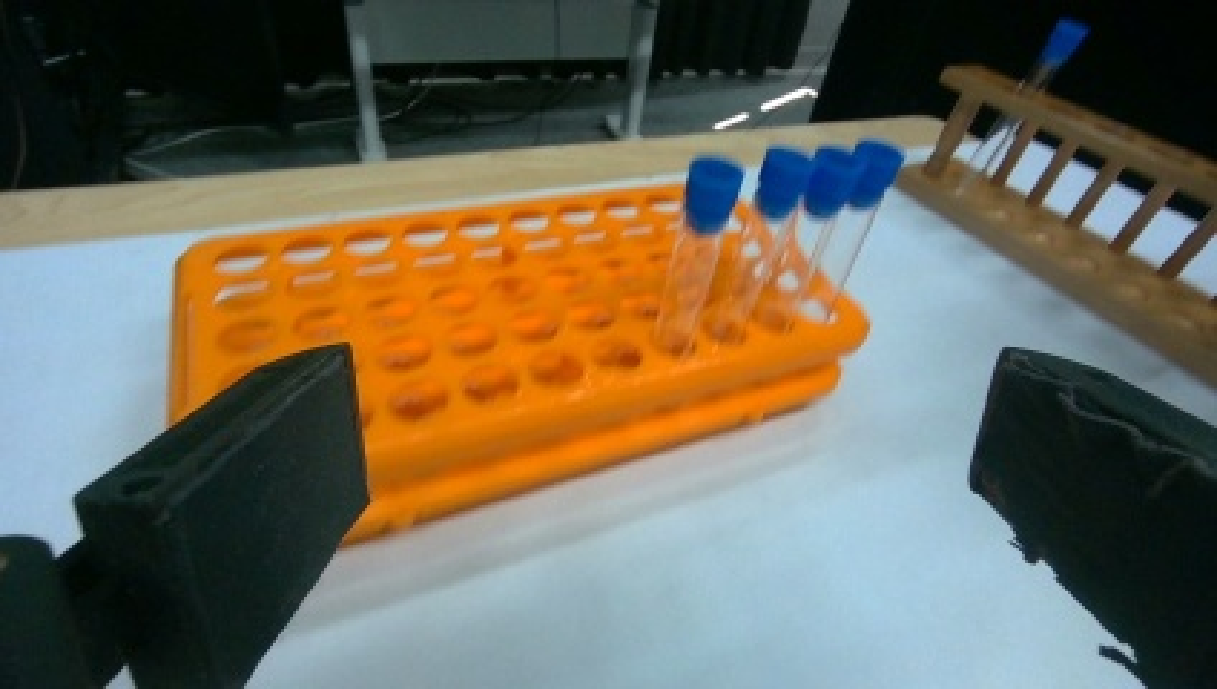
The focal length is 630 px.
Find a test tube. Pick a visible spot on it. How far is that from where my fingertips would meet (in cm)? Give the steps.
Where the fingertips would meet: pixel (661, 387), depth ≈ 11.4 cm
Test tube: pixel (716, 176), depth ≈ 17.9 cm
Forward = object depth − fingertip depth = 17.9 − 11.4 = 6.5 cm
Right of the fingertips ≈ 2.1 cm
Down from the fingertips ≈ -5.6 cm
Total distance = √(forward² + right² + down²) = √(6.5² + 2.1² + (-5.6)²) = 8.8 cm
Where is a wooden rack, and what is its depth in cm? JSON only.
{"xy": [1129, 291], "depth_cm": 36.3}
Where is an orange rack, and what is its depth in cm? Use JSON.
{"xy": [489, 302], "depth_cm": 22.8}
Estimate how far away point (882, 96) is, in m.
1.336
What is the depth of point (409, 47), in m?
1.535
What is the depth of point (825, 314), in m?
0.244
